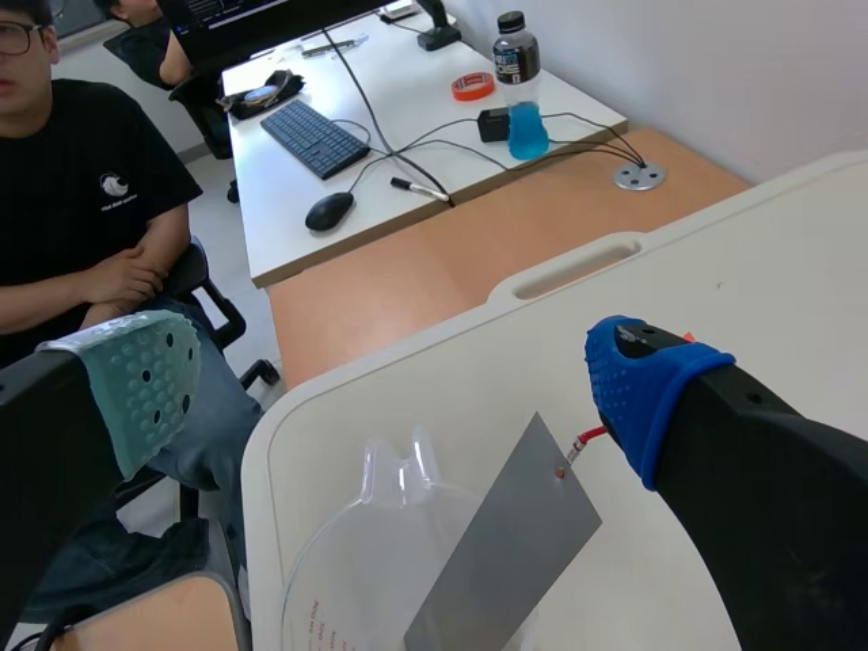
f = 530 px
Question: what sideways direction should the keyboard @ [303, 129] move in to be centred in the image horizontally?
Answer: right

Question: With the keyboard @ [303, 129] as reference, answer right or left: where is the bottle @ [517, 48] in the image?
Answer: right

Question: Quick check: is the blue liquid @ [529, 136] too wide for fingers that open to 4 in? (Y/N)
Answer: N

Question: To reach the blue liquid @ [529, 136], which way would the keyboard @ [303, 129] need to slide across the image, right or left?
Answer: right

Question: In comparison to the keyboard @ [303, 129], how is the bottle @ [517, 48] placed relative to the camera: closer or farther?
Answer: closer

